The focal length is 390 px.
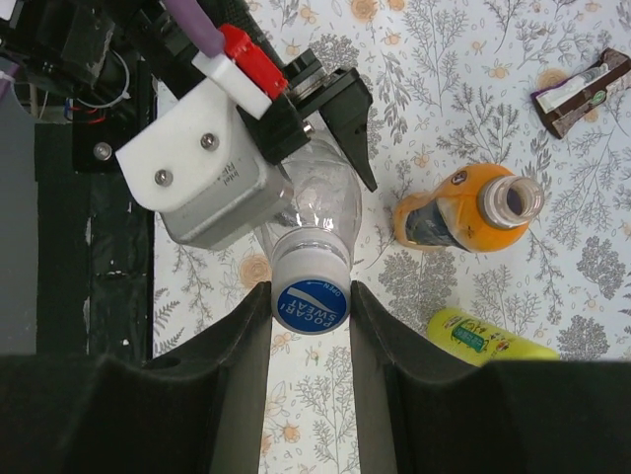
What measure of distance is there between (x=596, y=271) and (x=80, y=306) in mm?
592

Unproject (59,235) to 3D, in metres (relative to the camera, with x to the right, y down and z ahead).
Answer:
(-0.283, -0.006, 0.423)

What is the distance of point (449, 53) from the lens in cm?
44.9

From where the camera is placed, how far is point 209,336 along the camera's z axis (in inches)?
3.60

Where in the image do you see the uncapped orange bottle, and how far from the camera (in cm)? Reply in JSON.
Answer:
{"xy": [463, 211], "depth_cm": 26.3}

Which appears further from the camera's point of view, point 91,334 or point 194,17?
point 91,334

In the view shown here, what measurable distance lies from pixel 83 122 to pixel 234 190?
1.291 ft

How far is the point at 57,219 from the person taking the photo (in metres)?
0.424

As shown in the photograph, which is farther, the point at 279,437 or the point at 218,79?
the point at 279,437

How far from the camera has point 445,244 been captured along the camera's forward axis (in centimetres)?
34.1

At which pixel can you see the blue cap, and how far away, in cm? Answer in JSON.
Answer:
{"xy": [311, 305], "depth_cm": 13.4}

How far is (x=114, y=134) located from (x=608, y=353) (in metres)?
0.619

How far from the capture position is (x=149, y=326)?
16.94 inches

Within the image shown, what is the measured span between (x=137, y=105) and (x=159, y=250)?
16.4 centimetres

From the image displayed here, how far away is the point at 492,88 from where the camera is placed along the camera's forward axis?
0.450 meters

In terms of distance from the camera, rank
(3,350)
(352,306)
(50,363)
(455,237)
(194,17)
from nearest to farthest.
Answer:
(50,363) < (194,17) < (352,306) < (455,237) < (3,350)

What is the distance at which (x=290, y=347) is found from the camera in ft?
1.418

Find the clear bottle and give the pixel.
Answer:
(315, 202)

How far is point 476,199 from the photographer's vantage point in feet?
0.831

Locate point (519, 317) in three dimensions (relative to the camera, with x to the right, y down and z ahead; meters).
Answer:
(0.235, 0.088, 0.445)
